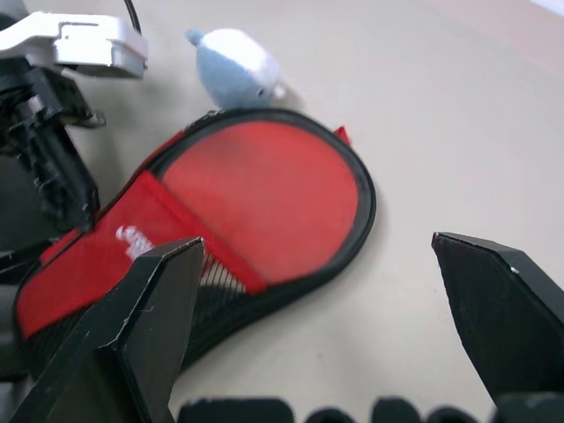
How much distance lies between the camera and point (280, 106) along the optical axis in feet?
1.16

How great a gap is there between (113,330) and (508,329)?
0.250 feet

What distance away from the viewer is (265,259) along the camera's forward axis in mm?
243

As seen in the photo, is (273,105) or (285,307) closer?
(285,307)

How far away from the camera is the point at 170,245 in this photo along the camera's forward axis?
0.09m

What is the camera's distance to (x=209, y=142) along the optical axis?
29.0 cm

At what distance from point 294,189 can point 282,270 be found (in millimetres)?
72

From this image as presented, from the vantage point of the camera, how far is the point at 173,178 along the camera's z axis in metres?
0.27

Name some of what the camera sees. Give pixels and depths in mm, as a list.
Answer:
- table tennis paddle (262, 192): 274 mm

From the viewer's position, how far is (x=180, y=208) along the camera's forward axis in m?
0.24

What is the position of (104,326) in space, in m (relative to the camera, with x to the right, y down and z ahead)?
(-0.030, 0.020, 0.061)

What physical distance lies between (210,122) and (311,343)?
19.5cm

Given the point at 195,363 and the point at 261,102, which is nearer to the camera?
the point at 195,363

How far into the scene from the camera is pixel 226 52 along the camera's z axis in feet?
0.99

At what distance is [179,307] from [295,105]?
30.6 centimetres

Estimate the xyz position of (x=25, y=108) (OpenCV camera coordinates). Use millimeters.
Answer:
(-148, -61, 202)

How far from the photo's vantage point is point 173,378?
76 mm

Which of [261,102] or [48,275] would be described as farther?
[261,102]
